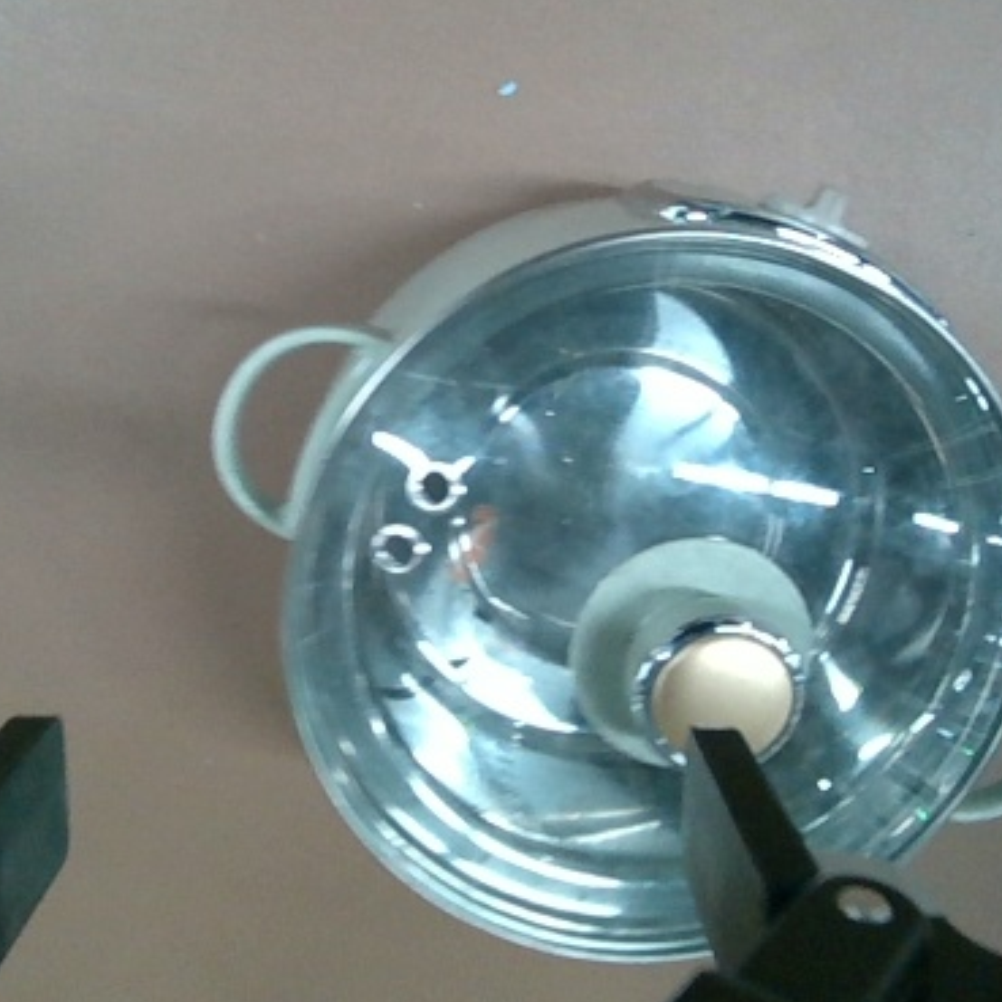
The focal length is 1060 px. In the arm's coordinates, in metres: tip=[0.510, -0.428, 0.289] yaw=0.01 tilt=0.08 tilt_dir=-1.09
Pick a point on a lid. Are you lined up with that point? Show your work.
Lid: at (745, 501)
Going straight down, the gripper lands at: (390, 498)
Error right in the picture ≈ 0.134 m
Error up in the picture ≈ -0.023 m
Picture right, in the arm's axes = (cos(yaw), sin(yaw)) = (cos(0.01), sin(0.01)) = (1.000, 0.010)
Picture up, in the arm's axes = (-sin(yaw), cos(yaw)) = (-0.010, 1.000)
Move = error right * picture right + error up * picture up = 0.134 * (1.000, 0.010) + (-0.023) * (-0.010, 1.000) = (0.134, -0.022) m
Goal = tip + move = (0.510, -0.428) + (0.134, -0.022) = (0.644, -0.450) m
Length of the move = sqrt(0.134^2 + (-0.022)^2) = 0.136 m
Lined up (within 0.02 m)? 0.136 >= 0.02, so no
